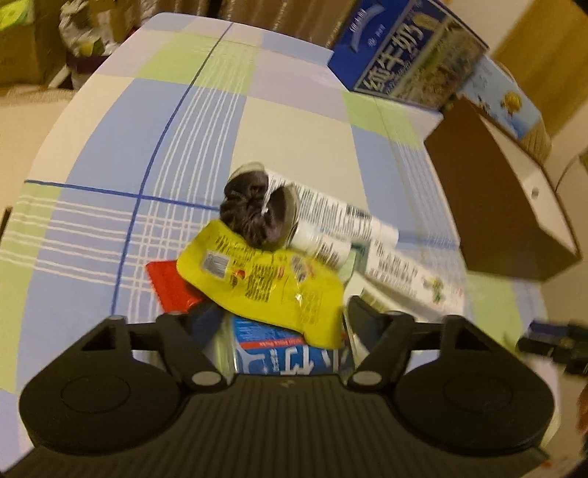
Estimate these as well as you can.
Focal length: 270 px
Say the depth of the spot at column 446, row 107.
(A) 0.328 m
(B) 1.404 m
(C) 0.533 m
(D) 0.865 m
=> C
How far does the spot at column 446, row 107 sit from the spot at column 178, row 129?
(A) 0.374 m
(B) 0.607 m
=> B
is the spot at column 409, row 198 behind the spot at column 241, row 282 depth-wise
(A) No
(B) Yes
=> B
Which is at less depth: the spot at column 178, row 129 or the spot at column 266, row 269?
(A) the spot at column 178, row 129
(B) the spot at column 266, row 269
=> B
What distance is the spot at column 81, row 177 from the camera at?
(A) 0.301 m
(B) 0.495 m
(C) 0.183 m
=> C
